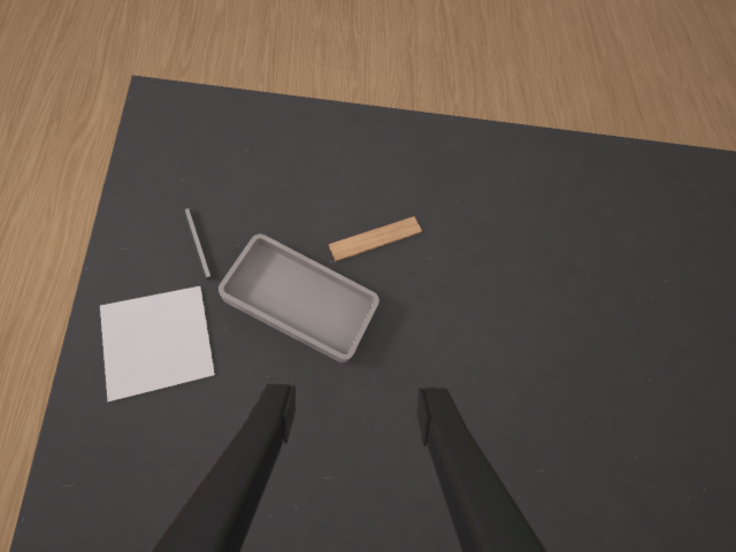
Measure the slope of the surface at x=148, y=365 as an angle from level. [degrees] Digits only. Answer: 0
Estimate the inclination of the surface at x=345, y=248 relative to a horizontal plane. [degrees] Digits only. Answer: 1
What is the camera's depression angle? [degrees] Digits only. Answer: 67
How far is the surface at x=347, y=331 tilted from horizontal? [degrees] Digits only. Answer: 0
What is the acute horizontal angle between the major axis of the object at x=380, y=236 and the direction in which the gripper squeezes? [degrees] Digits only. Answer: 25
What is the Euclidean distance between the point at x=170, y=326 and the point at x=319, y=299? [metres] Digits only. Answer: 0.13
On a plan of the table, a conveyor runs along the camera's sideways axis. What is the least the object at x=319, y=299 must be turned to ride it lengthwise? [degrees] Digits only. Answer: 26
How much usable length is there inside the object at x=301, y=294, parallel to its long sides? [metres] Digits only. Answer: 0.12
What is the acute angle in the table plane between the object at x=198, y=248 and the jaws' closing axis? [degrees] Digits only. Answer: 66
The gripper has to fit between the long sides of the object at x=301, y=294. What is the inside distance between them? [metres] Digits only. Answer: 0.06
